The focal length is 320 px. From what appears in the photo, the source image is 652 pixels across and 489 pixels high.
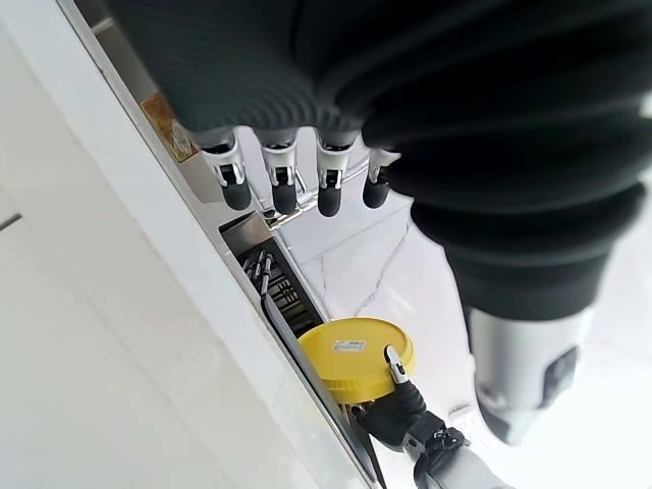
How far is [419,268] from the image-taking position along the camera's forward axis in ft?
2.632

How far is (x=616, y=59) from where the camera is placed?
4.7 centimetres

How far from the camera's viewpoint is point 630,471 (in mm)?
1006

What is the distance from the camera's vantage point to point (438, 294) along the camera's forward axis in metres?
0.826

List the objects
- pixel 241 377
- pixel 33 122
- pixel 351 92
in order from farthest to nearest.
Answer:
1. pixel 241 377
2. pixel 33 122
3. pixel 351 92

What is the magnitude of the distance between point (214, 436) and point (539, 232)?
7.95 inches

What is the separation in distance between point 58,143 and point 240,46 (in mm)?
128

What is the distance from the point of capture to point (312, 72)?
6.3cm

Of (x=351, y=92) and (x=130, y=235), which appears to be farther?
(x=130, y=235)

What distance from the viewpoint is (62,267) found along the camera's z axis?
163mm

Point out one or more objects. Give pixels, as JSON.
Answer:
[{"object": "plate", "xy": [351, 358]}]

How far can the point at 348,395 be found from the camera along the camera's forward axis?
0.373 metres

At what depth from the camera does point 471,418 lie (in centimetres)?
90.0

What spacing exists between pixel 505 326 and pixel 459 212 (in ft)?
0.109

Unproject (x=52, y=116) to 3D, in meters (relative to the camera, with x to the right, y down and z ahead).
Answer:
(-0.121, -0.063, 0.137)

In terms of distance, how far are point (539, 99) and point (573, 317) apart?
51 mm

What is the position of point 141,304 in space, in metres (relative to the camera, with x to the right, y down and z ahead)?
(-0.100, 0.022, 0.167)

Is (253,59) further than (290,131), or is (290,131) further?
(290,131)
